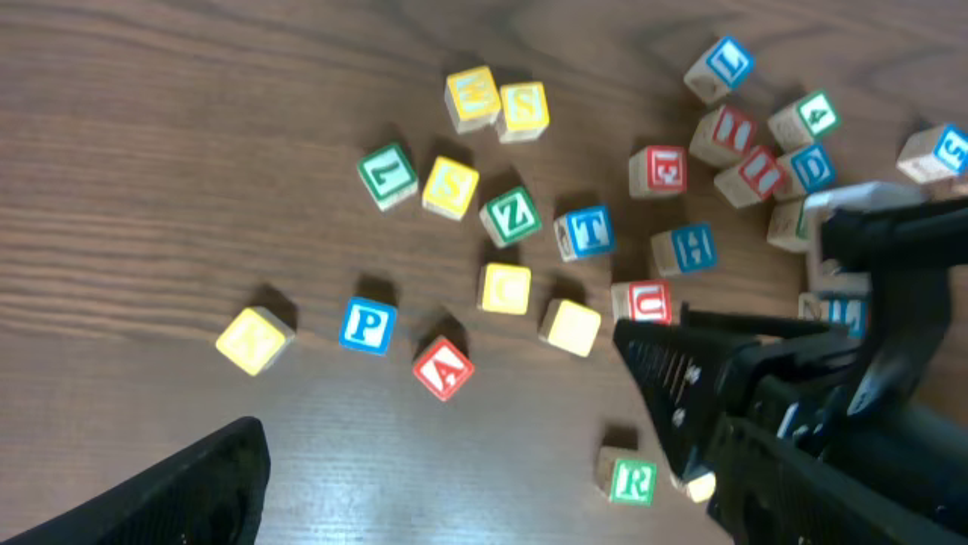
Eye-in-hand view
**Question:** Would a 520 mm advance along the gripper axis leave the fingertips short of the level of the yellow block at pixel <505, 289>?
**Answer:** Nope.

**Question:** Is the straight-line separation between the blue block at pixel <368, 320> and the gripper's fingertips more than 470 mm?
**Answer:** Nope.

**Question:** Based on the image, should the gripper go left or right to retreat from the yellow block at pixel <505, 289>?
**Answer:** Left.

